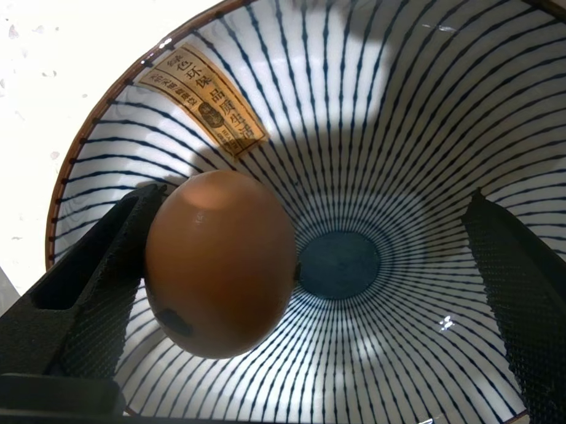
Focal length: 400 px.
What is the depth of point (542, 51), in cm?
11.2
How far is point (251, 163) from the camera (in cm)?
12.6
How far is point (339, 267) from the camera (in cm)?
14.6
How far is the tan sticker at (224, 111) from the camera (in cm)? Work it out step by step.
Real size ≈ 3.6 cm
Edge pixels: (161, 61), (262, 141)
Size in pixels = √((262 − 161)² + (141 − 61)²) = 129 px
Depth = focal length × real size / size in pixels = 400 × 3.6 / 129 = 11.2 cm
